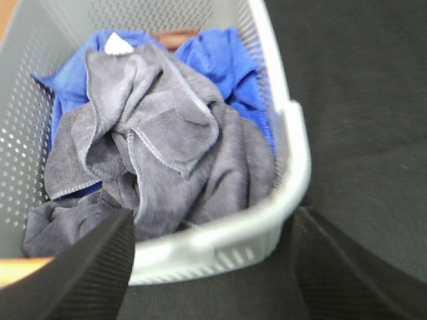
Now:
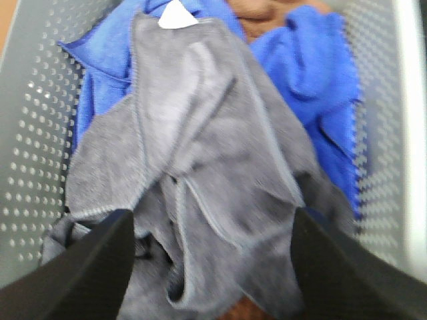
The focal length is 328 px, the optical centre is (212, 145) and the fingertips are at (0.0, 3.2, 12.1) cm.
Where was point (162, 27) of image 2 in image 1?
[107, 53]
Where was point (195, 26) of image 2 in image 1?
[131, 49]
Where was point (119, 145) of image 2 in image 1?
[81, 121]
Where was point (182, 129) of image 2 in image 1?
[126, 101]
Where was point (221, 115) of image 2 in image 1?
[154, 91]
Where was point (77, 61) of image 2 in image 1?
[48, 88]
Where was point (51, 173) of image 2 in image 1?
[30, 177]
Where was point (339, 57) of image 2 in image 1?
[238, 50]
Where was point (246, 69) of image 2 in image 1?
[169, 61]
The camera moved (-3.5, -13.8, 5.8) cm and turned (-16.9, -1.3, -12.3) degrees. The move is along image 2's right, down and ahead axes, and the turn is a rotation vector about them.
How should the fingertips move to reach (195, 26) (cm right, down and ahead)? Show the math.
In image 1: (131, 49)
Lens distortion: small
Corrected for the turn = (131, 49) rotated by (16.9, 1.3, 12.3) degrees = (164, -86)
Shift in y = -86 - 26 = -112 px
Pixels from centre = -86 - 145 = -231 px
Depth = (focal length · move down - pixels from centre · move ahead) / shift = (328 · (-13.8) - (-231) · 5.8) / (-112) = (-4526.4 - (-1339.8)) / (-112) = -3186.6 / (-112) = 28.5 cm
Right of the camera = (x - centre x) · depth / focal length = (195 - 212) · 28.5 / 328 = -1.5 cm
Down from the camera = (y - centre y) · depth / focal length = (26 - 145) · 28.5 / 328 = -10.3 cm
From the fingertips = (right, down, depth) - fingertips = (-1.5, -10.3, 28.5) - (0.0, 3.2, 12.1) = (-1.5, -13.5, 16.4) cm
Is that point where the fingertips would close? no
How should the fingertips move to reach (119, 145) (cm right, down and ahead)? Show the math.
In image 1: (81, 121)
Lens distortion: small
Corrected for the turn = (81, 121) rotated by (16.9, 1.3, 12.3) degrees = (99, -10)
Shift in y = -10 - 145 = -155 px
Pixels from centre = -10 - 145 = -155 px
Depth = (focal length · move down - pixels from centre · move ahead) / shift = (328 · (-13.8) - (-155) · 5.8) / (-155) = (-4526.4 - (-899)) / (-155) = -3627.4 / (-155) = 23.4 cm
Right of the camera = (x - centre x) · depth / focal length = (119 - 212) · 23.4 / 328 = -6.6 cm
Down from the camera = (y - centre y) · depth / focal length = (145 - 145) · 23.4 / 328 = 0.0 cm
From the fingertips = (right, down, depth) - fingertips = (-6.6, 0.0, 23.4) - (0.0, 3.2, 12.1) = (-6.6, -3.2, 11.3) cm
Is that point where the fingertips would close? no
